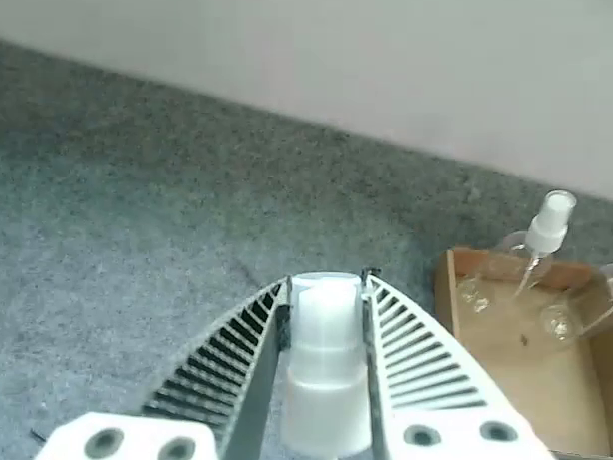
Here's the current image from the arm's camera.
**Question:** What's the camera's distance to the point at [4, 255]? Tell me briefly.
**Answer:** Roughly 38.1cm.

**Question:** What's the camera's distance to the point at [576, 195]? Tell me briefly.
**Answer:** Roughly 47.3cm.

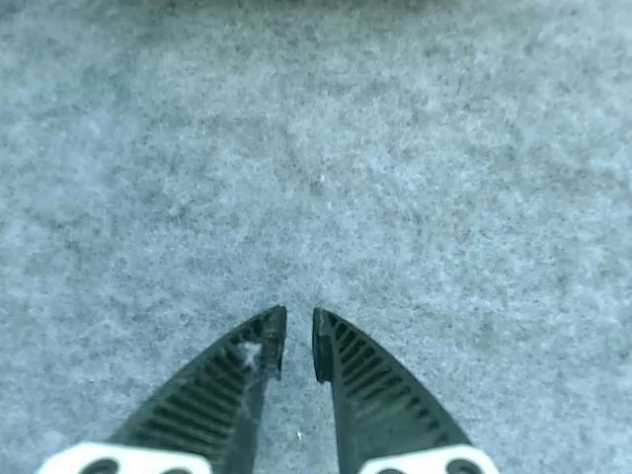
**Question:** What's the camera's distance to the point at [10, 81]? Tell me briefly.
**Answer:** Roughly 15.3cm.

**Question:** What's the camera's distance to the point at [431, 329]? Tell me briefly.
**Answer:** Roughly 13.9cm.

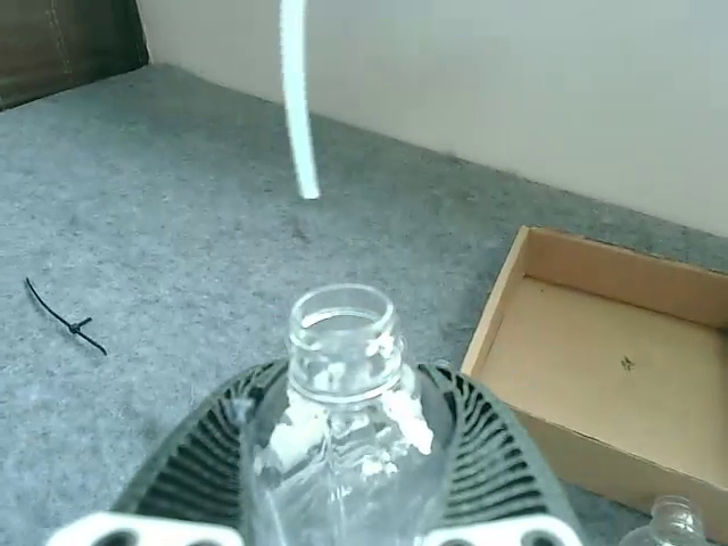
**Question:** What's the camera's distance to the point at [215, 223]? Tell me briefly.
**Answer:** Roughly 41.6cm.

**Question:** What's the camera's distance to the point at [134, 247]? Tell me briefly.
**Answer:** Roughly 38.9cm.

